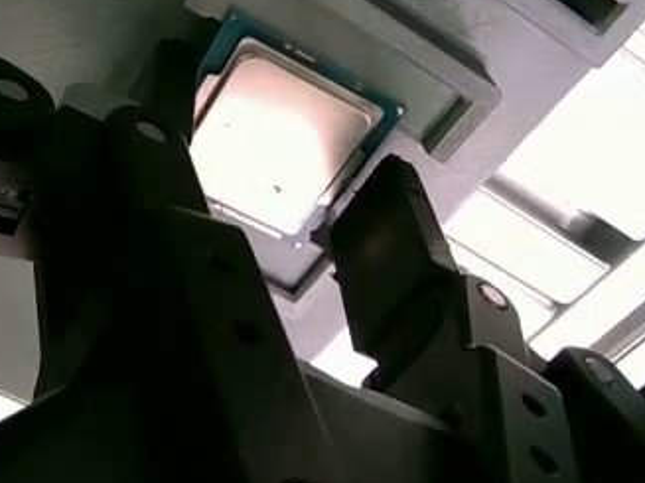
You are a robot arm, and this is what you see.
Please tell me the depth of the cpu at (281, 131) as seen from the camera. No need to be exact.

14 cm

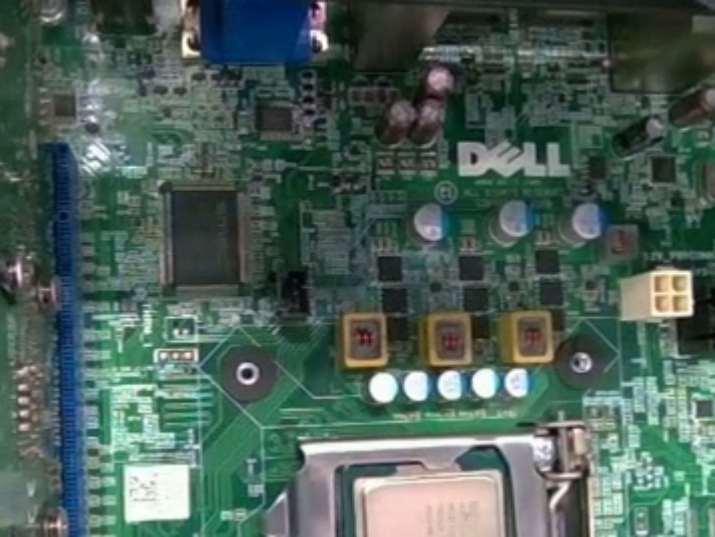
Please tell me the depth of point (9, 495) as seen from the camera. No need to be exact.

11 cm

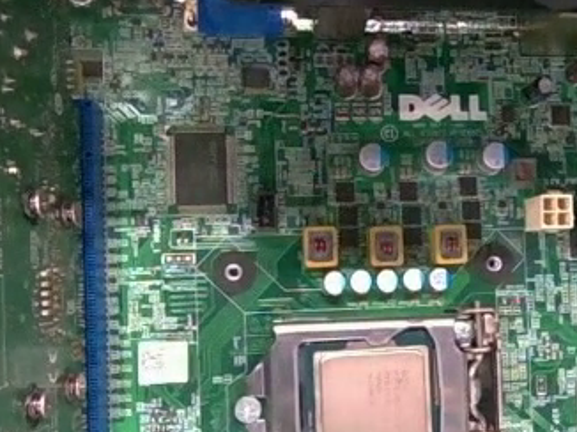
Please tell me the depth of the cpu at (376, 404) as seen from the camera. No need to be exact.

19 cm

